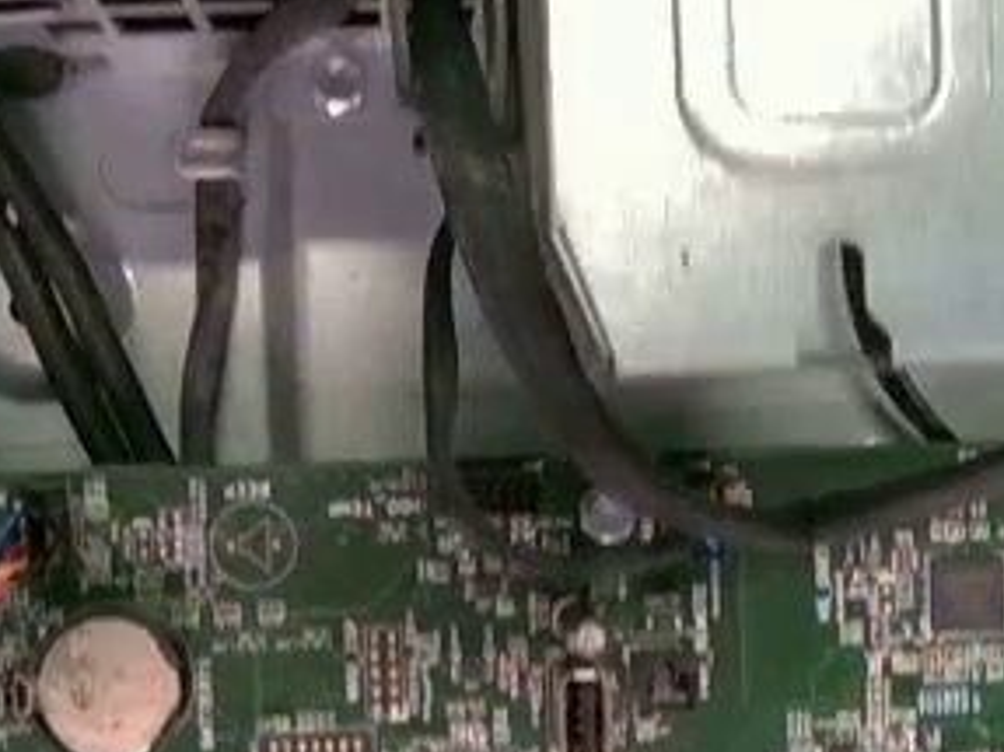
Please identify which of the round coin battery and the grey metal drive cage is nearest the camera.
(A) the round coin battery
(B) the grey metal drive cage

(B) the grey metal drive cage

the round coin battery how wide
(A) 0.036m
(B) 0.066m
(C) 0.020m
(D) 0.121m

(C) 0.020m

